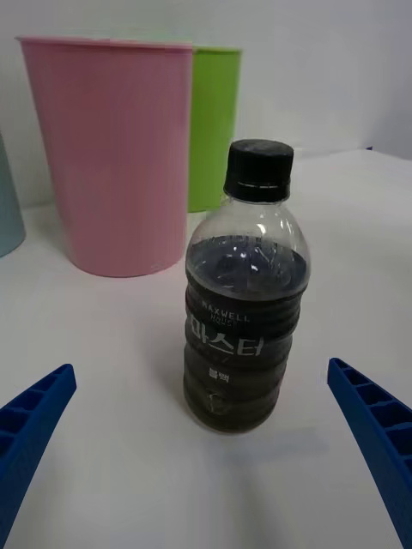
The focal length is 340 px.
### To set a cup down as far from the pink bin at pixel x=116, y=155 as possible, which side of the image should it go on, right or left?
right

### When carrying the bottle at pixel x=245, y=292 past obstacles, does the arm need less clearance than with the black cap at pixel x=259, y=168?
no

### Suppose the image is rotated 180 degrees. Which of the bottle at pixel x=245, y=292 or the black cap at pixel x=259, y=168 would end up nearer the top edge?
the bottle

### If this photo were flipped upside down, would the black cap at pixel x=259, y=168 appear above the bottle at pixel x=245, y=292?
no

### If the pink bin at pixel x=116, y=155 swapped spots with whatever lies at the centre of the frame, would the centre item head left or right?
left

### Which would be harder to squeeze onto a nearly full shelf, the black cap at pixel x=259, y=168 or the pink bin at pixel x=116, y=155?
the pink bin

